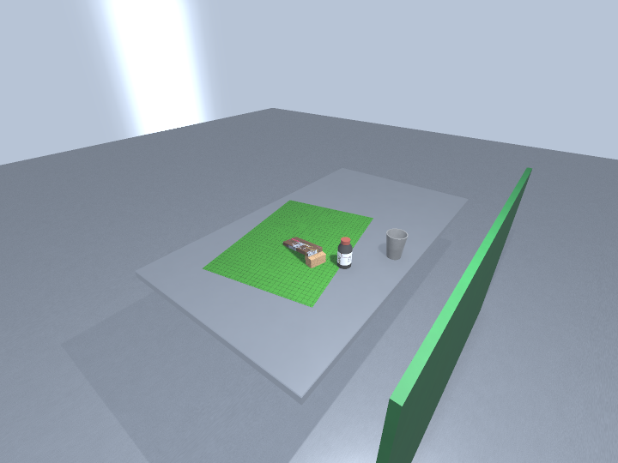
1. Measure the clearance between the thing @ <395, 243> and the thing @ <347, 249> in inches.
5 in
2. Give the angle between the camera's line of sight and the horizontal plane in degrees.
31 degrees
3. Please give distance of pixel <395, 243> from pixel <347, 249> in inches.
7 in
